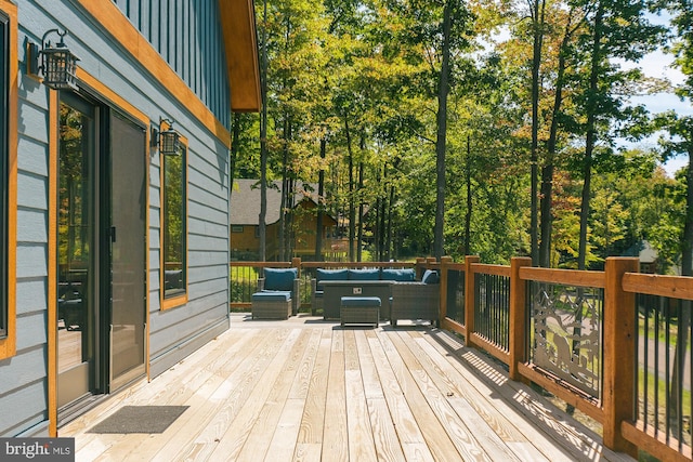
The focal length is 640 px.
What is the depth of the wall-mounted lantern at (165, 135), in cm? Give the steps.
Endpoints: (166, 119), (166, 155)
Actual size ≈ 34.5 cm
Size in pixels = 155 - 119 = 36 px
Distance = focal length * actual size / size in pixels = 640 * 34.5 / 36 = 613.3 cm
